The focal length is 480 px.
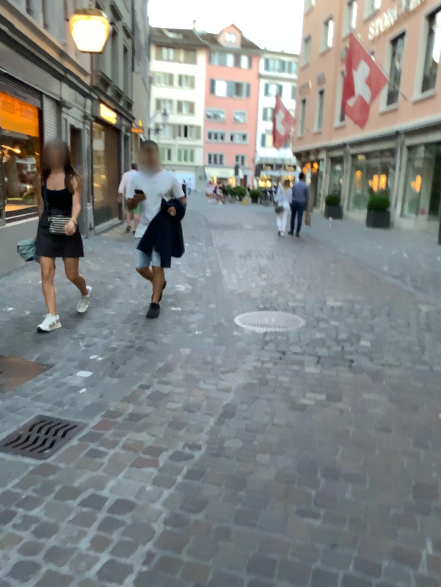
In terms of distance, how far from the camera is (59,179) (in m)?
4.14

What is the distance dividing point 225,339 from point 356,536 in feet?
8.01

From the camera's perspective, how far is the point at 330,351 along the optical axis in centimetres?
398

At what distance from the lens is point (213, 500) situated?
200cm

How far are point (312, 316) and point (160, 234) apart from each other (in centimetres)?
176

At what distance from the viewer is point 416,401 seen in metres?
3.02

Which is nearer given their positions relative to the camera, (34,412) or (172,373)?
(34,412)

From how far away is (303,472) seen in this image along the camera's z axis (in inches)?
87.1

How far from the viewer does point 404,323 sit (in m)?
4.78

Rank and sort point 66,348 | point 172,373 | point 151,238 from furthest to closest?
point 151,238
point 66,348
point 172,373

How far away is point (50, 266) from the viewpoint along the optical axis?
4.29 meters

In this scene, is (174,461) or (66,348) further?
(66,348)

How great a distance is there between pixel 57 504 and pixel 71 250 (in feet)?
9.14

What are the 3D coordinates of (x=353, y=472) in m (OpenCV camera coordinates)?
(0.62, 0.86, 2.23)

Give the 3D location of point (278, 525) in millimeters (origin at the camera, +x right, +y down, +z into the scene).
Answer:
(225, 920, 1867)

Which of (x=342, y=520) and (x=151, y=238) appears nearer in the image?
(x=342, y=520)

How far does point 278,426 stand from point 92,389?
1212 millimetres

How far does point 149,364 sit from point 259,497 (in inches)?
66.1

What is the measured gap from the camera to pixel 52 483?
2080 millimetres

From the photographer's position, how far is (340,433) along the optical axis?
8.48ft

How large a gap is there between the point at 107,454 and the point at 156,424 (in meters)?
0.37

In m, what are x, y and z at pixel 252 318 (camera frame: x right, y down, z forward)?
(0.33, 0.32, 4.83)

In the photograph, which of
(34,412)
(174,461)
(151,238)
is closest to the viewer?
(174,461)
